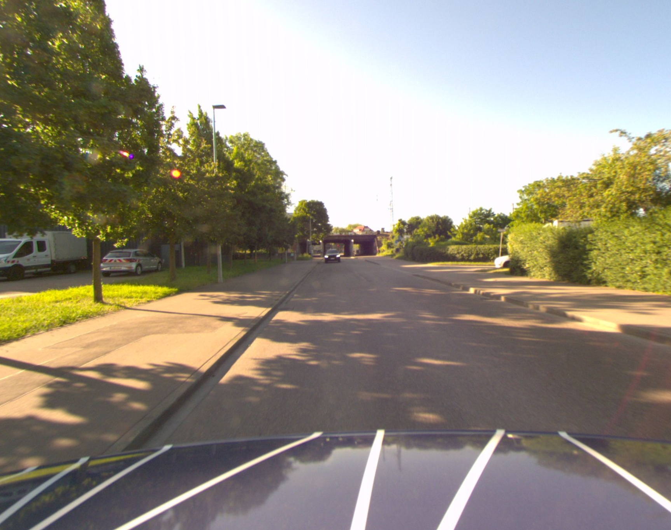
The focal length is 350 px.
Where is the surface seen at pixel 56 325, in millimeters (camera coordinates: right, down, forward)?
(-5870, 1280, 8568)

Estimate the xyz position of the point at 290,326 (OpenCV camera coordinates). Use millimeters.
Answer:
(-944, 1398, 8379)

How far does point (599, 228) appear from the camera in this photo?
33.9 feet

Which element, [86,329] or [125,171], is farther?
[86,329]

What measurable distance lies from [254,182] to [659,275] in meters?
24.4

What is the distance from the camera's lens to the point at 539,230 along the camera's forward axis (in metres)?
13.4

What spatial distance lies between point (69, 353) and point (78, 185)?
277 cm

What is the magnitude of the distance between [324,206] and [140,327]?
221ft

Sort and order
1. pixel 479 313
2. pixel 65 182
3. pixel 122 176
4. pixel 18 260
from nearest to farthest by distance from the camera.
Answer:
pixel 65 182 < pixel 122 176 < pixel 479 313 < pixel 18 260

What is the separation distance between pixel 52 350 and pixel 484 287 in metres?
11.2

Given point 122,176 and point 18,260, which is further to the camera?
point 18,260

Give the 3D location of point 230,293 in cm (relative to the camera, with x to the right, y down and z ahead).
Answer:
(-389, 109, 1444)

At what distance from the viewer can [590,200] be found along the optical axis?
9280mm

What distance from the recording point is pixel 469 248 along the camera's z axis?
3134 centimetres

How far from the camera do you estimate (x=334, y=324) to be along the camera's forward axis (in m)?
8.21

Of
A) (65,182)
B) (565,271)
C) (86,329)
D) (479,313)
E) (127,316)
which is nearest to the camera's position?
(65,182)

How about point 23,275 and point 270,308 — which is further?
point 23,275

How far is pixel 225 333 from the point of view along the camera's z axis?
770cm

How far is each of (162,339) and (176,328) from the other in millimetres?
922

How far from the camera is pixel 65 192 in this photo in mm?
5944

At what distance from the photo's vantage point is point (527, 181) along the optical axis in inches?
2410

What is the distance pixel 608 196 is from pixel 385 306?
7.14 meters

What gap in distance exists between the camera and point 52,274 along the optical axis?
966 inches
